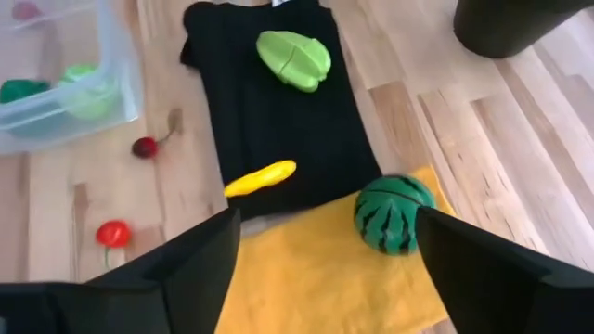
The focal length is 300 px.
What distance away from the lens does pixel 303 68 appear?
0.280m

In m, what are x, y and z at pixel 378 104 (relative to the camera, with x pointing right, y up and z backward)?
(0.075, 0.063, -0.301)

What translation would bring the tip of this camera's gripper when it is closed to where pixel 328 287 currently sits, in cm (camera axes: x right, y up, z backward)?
(1.0, -7.7, -13.1)

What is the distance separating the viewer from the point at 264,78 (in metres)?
0.301

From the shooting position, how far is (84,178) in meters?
0.294

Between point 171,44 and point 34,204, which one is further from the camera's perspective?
point 171,44

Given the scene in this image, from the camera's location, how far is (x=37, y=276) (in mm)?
268

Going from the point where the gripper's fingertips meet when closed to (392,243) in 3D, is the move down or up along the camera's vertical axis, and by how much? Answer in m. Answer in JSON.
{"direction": "down", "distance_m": 0.034}

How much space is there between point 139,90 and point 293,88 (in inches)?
6.58

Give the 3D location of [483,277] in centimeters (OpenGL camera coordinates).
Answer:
(4.3, -2.6, -7.1)

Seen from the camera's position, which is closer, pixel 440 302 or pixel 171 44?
pixel 440 302

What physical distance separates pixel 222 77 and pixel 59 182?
0.191 meters

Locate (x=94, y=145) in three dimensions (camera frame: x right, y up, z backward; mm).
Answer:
(-213, 23, -305)

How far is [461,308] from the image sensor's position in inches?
3.15

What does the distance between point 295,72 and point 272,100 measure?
0.035 m

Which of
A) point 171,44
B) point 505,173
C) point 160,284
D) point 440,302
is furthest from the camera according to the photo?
point 171,44

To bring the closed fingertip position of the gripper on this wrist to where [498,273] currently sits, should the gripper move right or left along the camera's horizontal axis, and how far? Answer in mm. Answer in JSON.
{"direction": "right", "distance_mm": 33}

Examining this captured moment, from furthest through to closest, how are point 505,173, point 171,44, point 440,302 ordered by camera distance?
1. point 171,44
2. point 505,173
3. point 440,302

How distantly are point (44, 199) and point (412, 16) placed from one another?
1.392 ft

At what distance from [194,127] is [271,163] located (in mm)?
93

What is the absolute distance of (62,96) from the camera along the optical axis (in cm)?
23.0

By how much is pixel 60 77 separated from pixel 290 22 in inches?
10.28

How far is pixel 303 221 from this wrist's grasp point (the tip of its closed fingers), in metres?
0.151

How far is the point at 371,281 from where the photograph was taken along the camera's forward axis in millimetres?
244

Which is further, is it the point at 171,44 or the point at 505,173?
the point at 171,44

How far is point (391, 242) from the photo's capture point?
20.8cm

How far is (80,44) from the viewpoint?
0.344 meters
